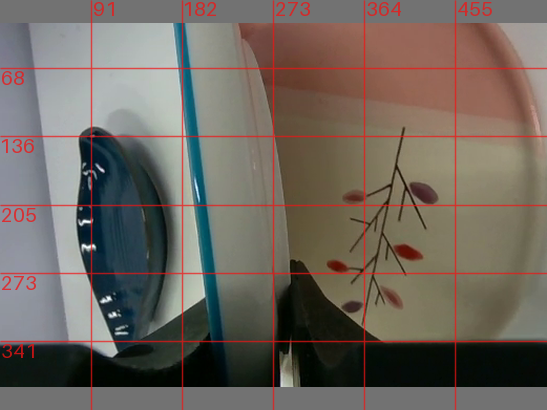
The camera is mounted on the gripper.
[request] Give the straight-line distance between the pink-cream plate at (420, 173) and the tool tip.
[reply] 7 cm
